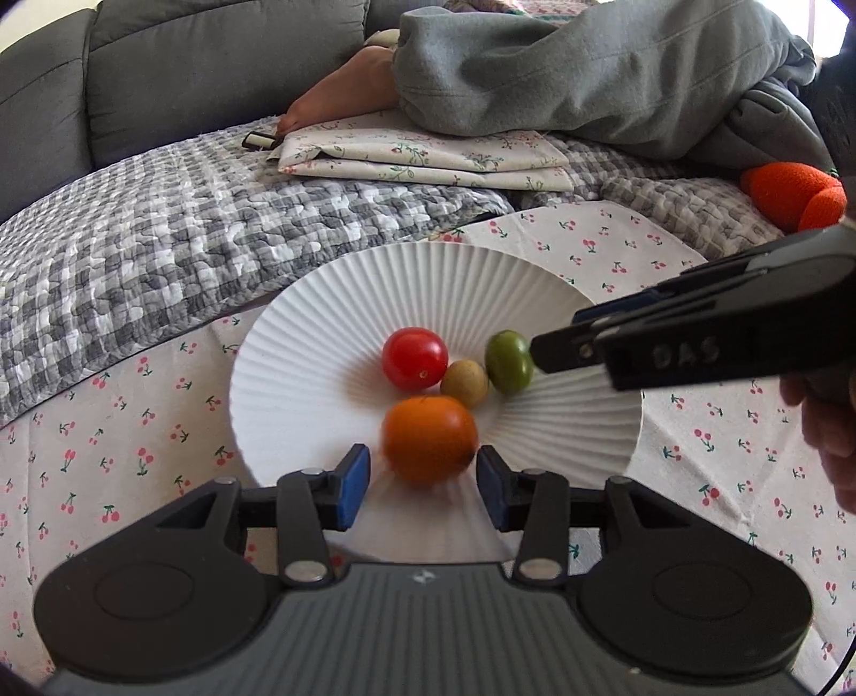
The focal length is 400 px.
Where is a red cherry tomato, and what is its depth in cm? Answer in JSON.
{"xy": [414, 354], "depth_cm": 21.6}
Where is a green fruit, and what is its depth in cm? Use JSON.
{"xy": [509, 363], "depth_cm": 21.3}
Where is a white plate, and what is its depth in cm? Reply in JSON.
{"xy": [310, 387], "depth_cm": 21.1}
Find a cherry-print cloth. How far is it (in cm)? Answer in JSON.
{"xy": [114, 448], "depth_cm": 19.8}
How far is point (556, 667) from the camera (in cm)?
3.9
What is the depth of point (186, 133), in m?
0.539
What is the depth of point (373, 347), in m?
0.243
